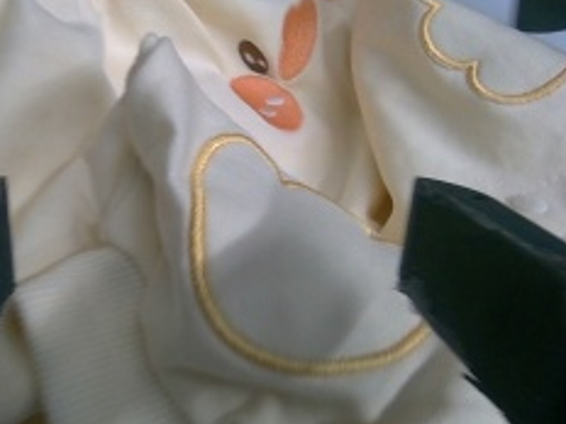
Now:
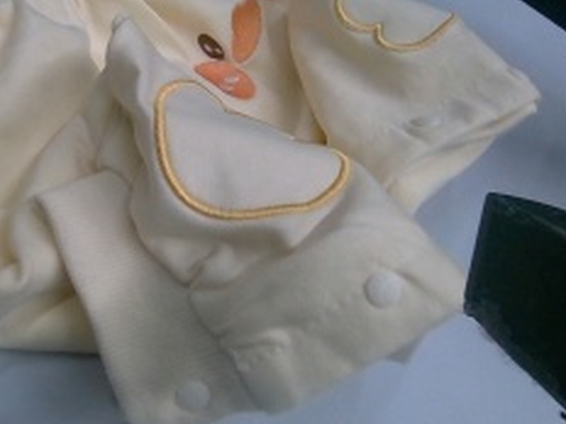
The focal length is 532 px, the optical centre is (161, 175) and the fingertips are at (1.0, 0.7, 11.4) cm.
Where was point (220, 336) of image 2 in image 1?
out of view
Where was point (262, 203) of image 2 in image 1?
[331, 352]
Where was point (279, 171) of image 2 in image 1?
[353, 297]
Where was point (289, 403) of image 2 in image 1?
out of view
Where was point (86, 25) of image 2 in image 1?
[101, 22]
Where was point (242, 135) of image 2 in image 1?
[306, 232]
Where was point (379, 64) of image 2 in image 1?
[470, 114]
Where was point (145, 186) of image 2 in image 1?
[166, 292]
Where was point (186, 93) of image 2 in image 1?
[232, 157]
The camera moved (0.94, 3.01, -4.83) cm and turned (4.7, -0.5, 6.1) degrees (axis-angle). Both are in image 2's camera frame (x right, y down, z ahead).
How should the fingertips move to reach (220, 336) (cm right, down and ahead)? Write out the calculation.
In image 1: out of view, so can't triangulate
Depth ≈ 14.1 cm
Right of the camera = (x - centre x) × depth / focal length = (220 - 161) × 14.1 / 532 = 1.6 cm
Down from the camera = (y - centre y) × depth / focal length = (336 - 175) × 14.1 / 532 = 4.3 cm
From the fingertips = (right, down, depth) - fingertips = (1.6, 4.3, 14.1) - (1.0, 0.7, 11.4) = (0.6, 3.6, 2.7) cm
Between the fingers? no
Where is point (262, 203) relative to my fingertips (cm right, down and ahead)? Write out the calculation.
In image 1: (331, 352)
Lens distortion: small
Corrected for the turn = (331, 352) rotated by (-4.7, 0.5, -6.1) degrees = (362, 382)
Disparity in y = 382 - 203 = 179 px
Pixels from centre = 382 - 175 = 207 px
Depth = (focal length × move down - pixels from centre × move ahead) / disparity = (532 × 3.01 - 207 × (-4.83)) / 179 = (1601.32 - (-999.81)) / 179 = 2601.13 / 179 = 14.5 cm
Right of the camera = (x - centre x) × depth / focal length = (262 - 161) × 14.5 / 532 = 2.8 cm
Down from the camera = (y - centre y) × depth / focal length = (203 - 175) × 14.5 / 532 = 0.8 cm
From the fingertips = (right, down, depth) - fingertips = (2.8, 0.8, 14.5) - (1.0, 0.7, 11.4) = (1.8, 0.1, 3.1) cm
Between the fingers? no
